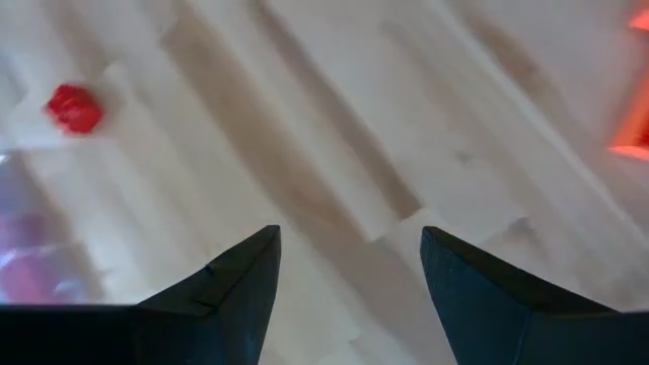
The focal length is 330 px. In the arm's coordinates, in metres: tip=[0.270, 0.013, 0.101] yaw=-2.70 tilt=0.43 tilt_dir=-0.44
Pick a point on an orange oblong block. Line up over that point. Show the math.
Orange oblong block: at (630, 145)
Going straight down, the gripper lands at: (392, 209)
Error right in the image ≈ 0.134 m
Error up in the image ≈ 0.041 m
Image right, in the arm's axes = (cos(yaw), sin(yaw)) = (cos(-2.70), sin(-2.70)) = (-0.904, -0.427)
Image up, in the arm's axes = (-sin(yaw), cos(yaw)) = (0.427, -0.904)
Move = error right × image right + error up × image up = 0.134 × (-0.904, -0.427) + 0.041 × (0.427, -0.904) = (-0.104, -0.094) m
Target = tip + move = (0.270, 0.013) + (-0.104, -0.094) = (0.166, -0.081) m
Length of the move = √((-0.104)² + (-0.094)²) = 0.140 m
Lined up before the move (within 0.02 m)? 0.140 ≥ 0.02, so no
